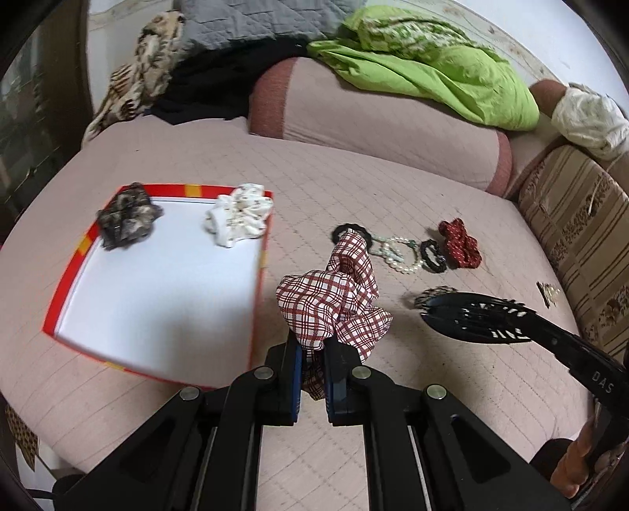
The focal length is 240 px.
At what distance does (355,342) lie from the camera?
12.3 cm

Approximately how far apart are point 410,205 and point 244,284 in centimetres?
33.6

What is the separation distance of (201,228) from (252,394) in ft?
0.914

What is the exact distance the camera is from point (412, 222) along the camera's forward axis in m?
0.393

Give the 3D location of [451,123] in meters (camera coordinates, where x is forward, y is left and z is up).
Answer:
(0.493, -0.374, 0.377)

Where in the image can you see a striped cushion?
(582, 236)

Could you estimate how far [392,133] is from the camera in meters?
0.521

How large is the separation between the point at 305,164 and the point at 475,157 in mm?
498

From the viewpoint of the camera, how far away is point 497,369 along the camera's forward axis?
9.35 inches

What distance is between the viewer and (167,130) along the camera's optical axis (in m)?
0.466

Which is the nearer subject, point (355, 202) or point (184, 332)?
point (184, 332)

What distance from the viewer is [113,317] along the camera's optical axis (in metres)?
0.196

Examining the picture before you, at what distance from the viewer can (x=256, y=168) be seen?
0.420m

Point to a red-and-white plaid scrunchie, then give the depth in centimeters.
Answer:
(332, 304), 11.1 centimeters

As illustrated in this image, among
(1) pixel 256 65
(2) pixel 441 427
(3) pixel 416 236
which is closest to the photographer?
(2) pixel 441 427

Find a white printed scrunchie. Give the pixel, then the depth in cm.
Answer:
[240,220], 27.8 cm

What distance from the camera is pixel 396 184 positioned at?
465mm

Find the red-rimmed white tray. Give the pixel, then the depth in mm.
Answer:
(158, 283), 235 mm

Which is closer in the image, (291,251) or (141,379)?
(141,379)

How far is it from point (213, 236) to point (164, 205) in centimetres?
11.1

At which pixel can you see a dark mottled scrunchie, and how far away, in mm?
[128,220], 238 mm

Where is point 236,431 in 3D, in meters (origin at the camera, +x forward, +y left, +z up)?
(0.051, 0.020, -0.045)
